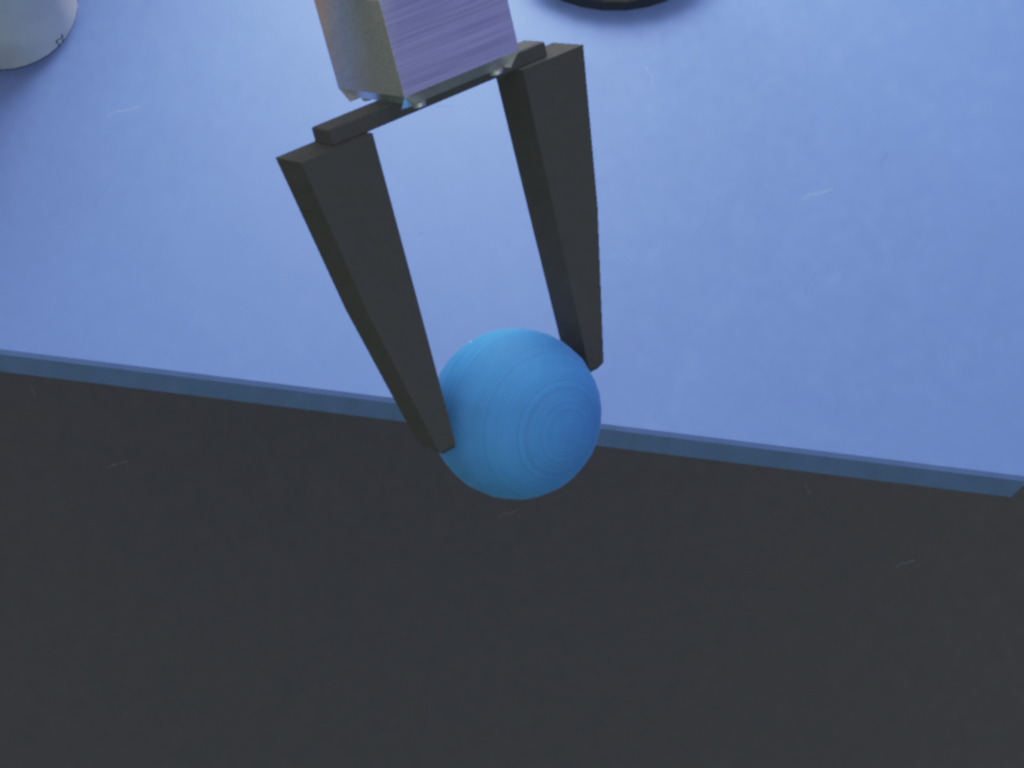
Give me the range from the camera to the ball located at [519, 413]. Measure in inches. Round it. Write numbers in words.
Twenty-three inches.
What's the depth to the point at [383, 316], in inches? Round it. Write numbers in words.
Twenty-two inches.
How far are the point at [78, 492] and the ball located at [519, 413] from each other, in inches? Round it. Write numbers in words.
Thirty-seven inches.
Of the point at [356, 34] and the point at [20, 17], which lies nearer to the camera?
The point at [356, 34].
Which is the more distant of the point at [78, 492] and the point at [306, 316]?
The point at [78, 492].
